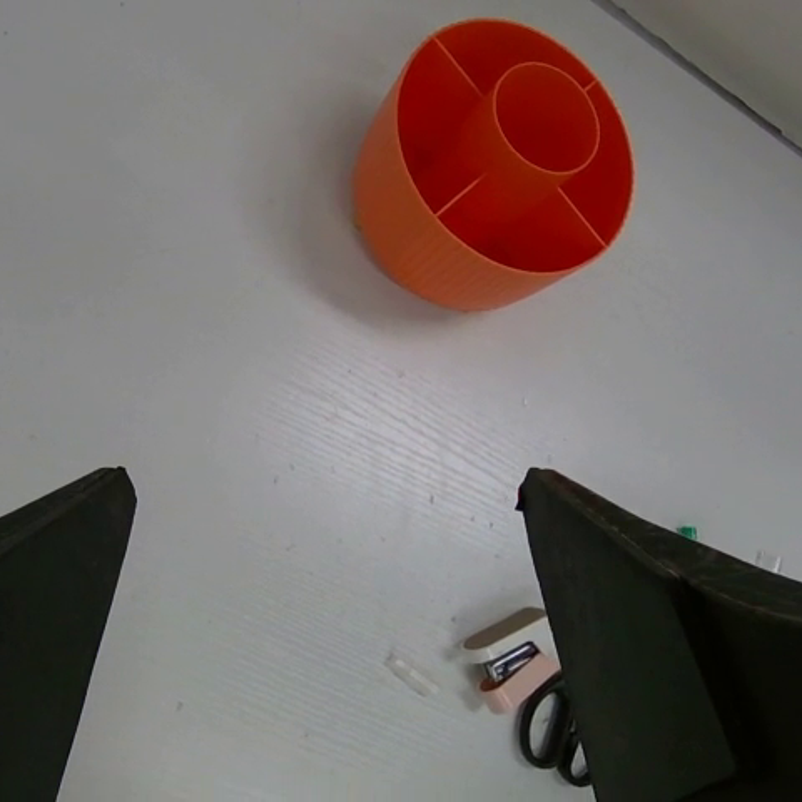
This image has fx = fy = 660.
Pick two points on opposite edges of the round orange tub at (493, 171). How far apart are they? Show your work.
True span ≈ 16.0 cm
Edges: (421, 296), (571, 53)
Span in pixels = √((571 − 421)² + (296 − 53)²) = 286 px
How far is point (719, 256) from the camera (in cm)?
51.1
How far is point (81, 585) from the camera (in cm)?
12.2
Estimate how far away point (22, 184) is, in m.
0.357
